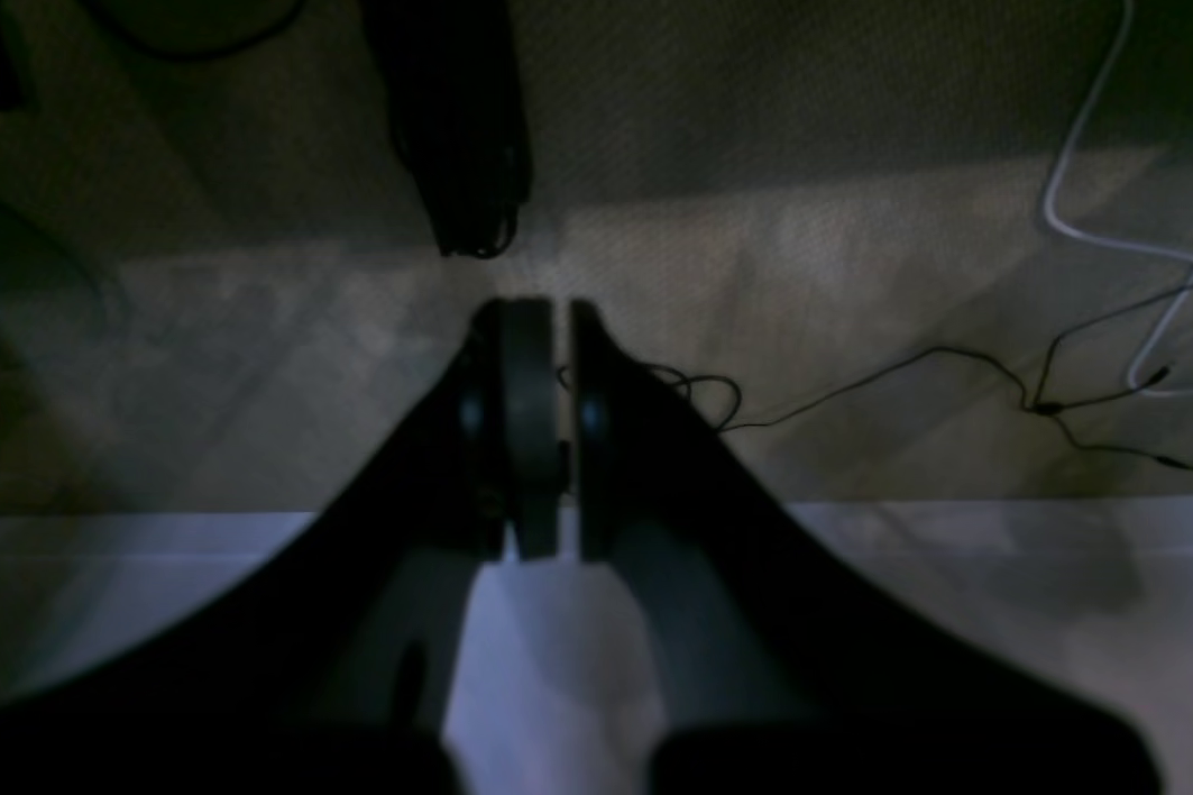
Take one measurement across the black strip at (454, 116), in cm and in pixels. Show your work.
True size ≈ 12.5 cm
Edge pixels: (390, 128), (522, 105)
Size in pixels = sqrt((522 - 390)^2 + (128 - 105)^2) = 134 px
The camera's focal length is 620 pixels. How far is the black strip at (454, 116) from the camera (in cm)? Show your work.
Distance = focal length * true size / size in pixels = 620 * 12.5 / 134 = 57.8 cm
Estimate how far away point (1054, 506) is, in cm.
107.4
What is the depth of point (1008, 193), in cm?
66.0
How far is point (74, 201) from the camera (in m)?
0.675
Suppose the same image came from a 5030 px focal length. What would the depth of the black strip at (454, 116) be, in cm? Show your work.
Distance = focal length * true size / size in pixels = 5030 * 12.5 / 134 = 469.2 cm
